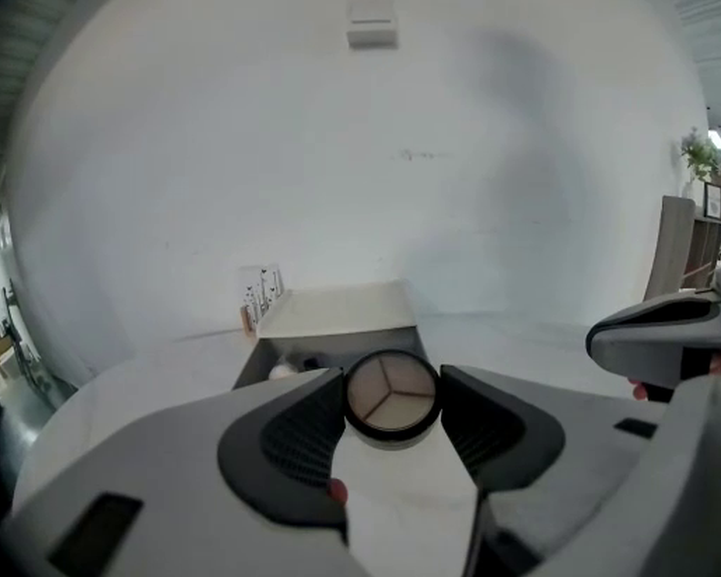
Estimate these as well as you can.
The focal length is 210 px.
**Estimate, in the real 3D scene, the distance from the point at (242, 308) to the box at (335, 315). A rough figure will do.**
230 mm

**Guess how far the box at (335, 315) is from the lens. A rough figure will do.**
341 mm

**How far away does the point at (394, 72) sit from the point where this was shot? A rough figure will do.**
258 mm

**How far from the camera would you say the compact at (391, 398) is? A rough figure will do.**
95 mm

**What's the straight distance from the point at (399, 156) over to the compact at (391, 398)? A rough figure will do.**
365 mm

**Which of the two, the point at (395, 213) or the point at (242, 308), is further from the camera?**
The point at (242, 308)

